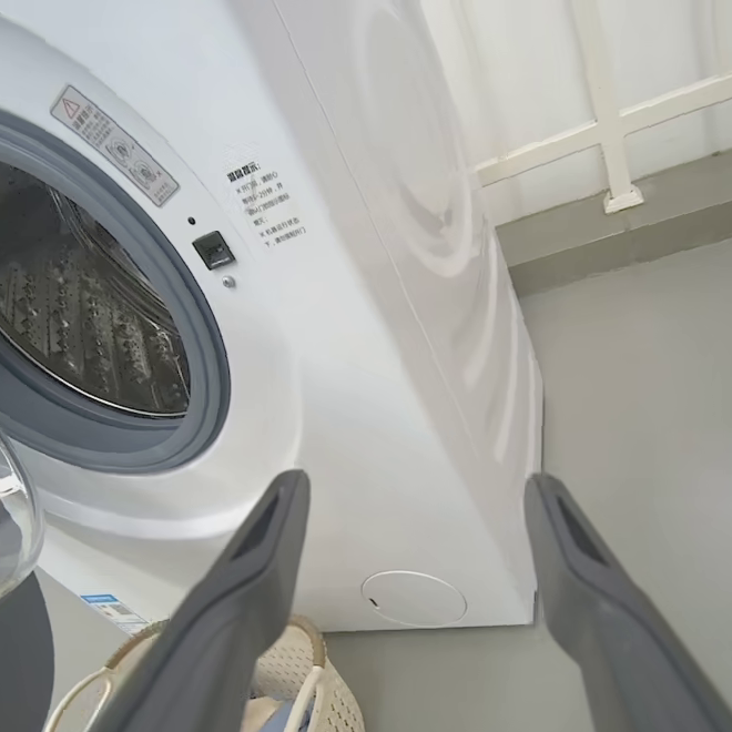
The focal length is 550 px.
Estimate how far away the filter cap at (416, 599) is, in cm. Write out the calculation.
Physical span ~ 10.3 cm
Edge pixels: (362, 593), (466, 606)
Span in the image = sqrt((466 - 362)**2 + (606 - 593)**2) = 105 px
Distance from the camera = focal length * physical span / span in the image = 550 * 10.3 / 105 = 54.0 cm
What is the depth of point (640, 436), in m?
0.68
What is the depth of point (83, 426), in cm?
53.9
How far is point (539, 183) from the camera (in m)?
1.10
